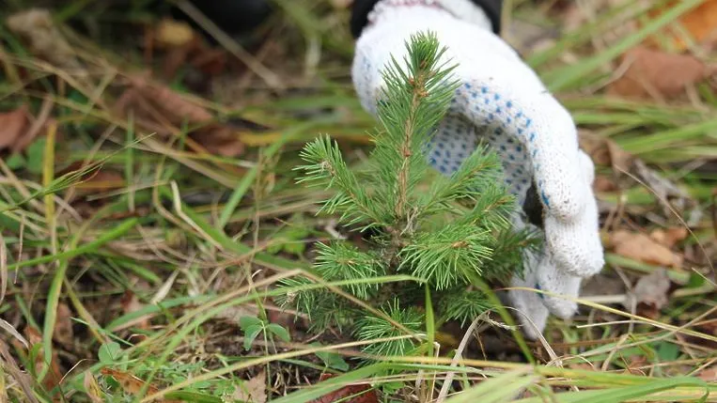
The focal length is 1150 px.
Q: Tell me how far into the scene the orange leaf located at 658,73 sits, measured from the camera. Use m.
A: It's 0.776 meters away.
